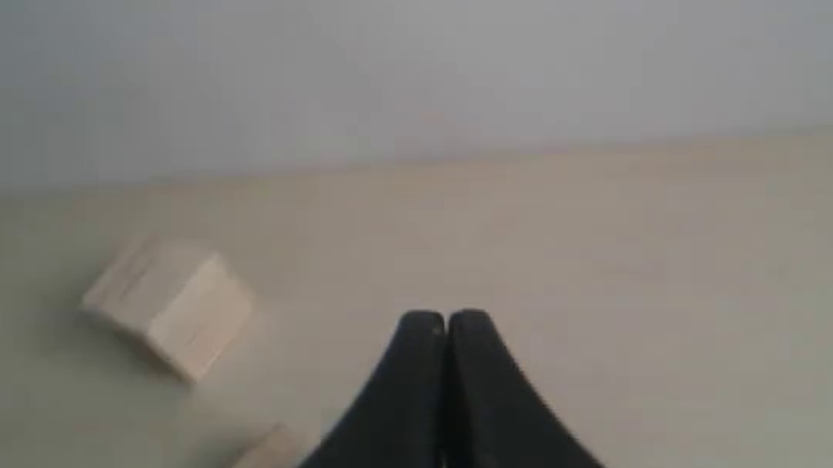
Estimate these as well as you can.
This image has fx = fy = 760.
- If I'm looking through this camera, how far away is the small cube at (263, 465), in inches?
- Close to 18.7 inches.
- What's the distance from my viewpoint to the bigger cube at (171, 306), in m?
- About 0.543 metres from the camera.
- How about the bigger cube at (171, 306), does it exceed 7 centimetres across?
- Yes
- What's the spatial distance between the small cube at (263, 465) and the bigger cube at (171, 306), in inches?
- They're about 5.3 inches apart.
